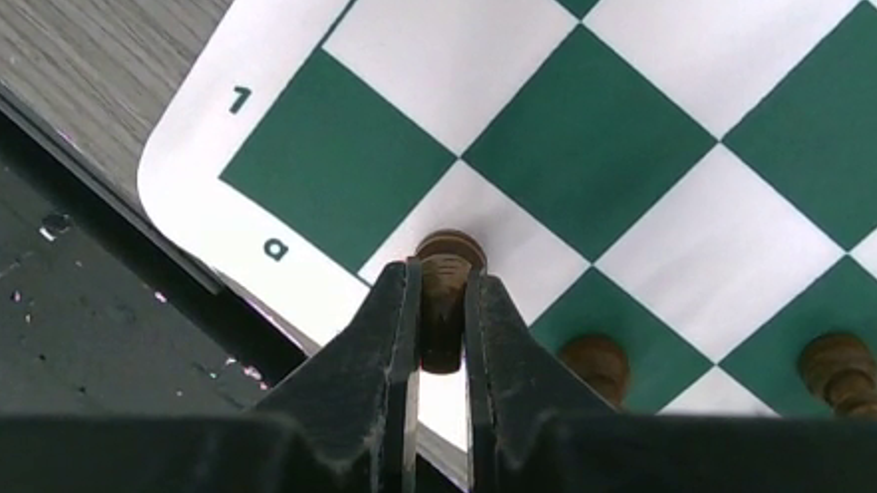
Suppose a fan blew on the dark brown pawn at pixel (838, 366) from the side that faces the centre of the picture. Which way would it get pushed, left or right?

Right.

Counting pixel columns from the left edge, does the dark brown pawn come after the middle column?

Yes.

